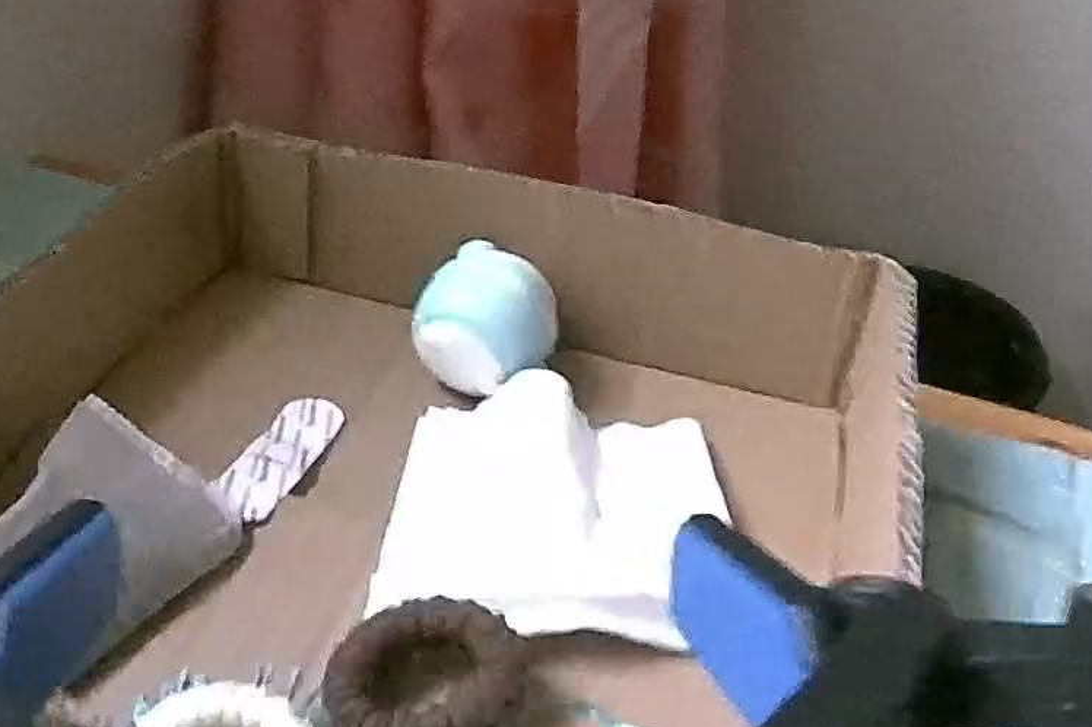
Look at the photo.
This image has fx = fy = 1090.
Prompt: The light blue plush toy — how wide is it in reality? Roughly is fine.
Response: It's about 5 cm across.

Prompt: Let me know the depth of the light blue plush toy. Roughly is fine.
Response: Its depth is about 34 cm.

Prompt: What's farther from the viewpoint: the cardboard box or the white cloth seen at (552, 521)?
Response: The cardboard box is the farther one.

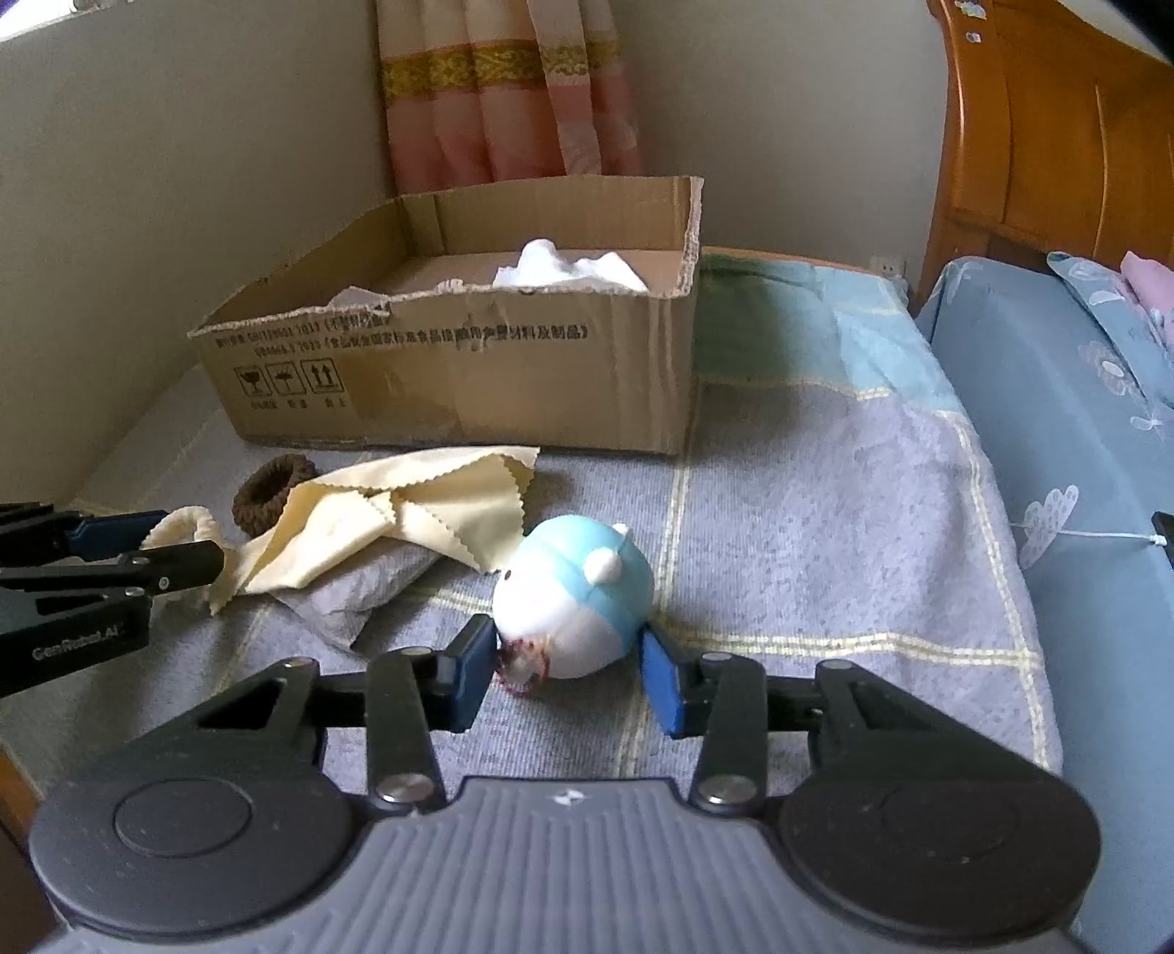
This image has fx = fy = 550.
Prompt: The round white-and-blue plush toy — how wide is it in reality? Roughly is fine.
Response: It's about 4 cm across.

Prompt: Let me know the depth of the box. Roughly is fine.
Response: Its depth is about 22 cm.

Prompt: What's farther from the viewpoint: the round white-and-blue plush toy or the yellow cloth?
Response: The yellow cloth is the farther one.

